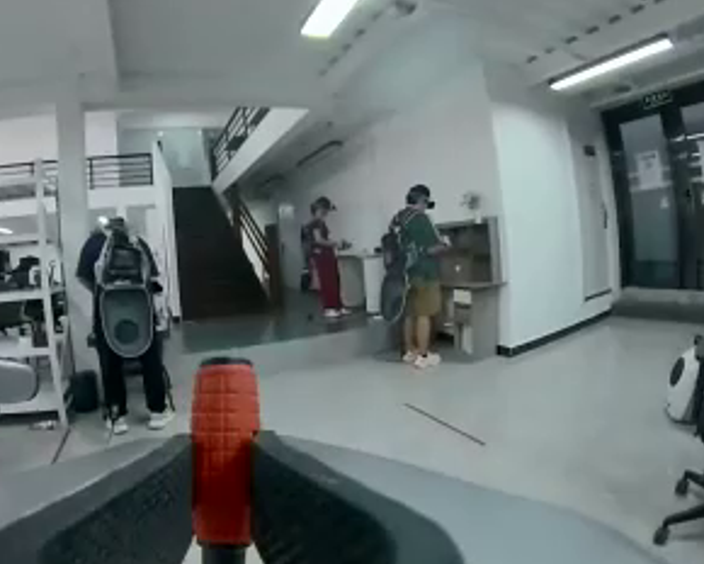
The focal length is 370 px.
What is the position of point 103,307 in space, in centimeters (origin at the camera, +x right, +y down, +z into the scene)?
(-145.8, 17.8, 184.7)

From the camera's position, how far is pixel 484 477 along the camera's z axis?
5.679 ft

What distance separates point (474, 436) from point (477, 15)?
289.0 centimetres

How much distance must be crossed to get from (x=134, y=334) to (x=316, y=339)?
187.5 centimetres

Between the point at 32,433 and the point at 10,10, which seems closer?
the point at 10,10

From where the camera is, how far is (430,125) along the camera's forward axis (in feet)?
12.647

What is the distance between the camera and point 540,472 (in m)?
1.716

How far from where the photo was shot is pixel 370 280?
4.576m

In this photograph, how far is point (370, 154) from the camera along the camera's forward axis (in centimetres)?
467.1

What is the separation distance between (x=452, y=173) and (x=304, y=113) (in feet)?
5.317

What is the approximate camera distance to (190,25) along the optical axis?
2.012 meters

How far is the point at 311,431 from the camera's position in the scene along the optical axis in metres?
2.239

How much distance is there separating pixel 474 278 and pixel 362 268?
1600mm

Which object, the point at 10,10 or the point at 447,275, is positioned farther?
the point at 447,275

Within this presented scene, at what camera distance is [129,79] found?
2366mm

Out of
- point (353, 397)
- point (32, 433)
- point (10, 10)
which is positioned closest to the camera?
point (10, 10)

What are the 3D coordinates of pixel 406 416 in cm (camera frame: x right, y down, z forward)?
(37.8, 87.2, 243.8)

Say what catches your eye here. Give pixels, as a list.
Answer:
- screwdriver (224, 450)
